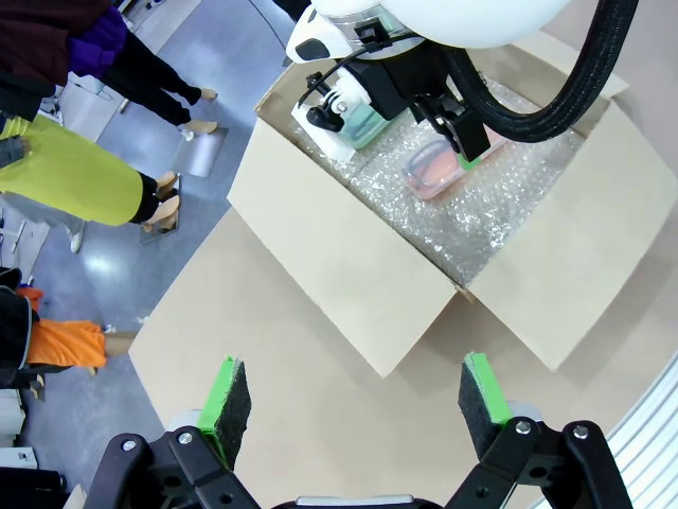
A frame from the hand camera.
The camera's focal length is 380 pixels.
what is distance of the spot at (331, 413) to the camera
Roughly 46.1 cm.
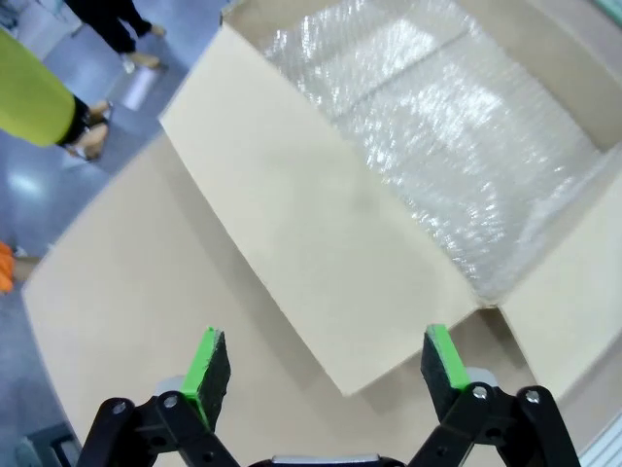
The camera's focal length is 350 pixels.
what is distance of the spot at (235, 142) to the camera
Roughly 30.3 cm.
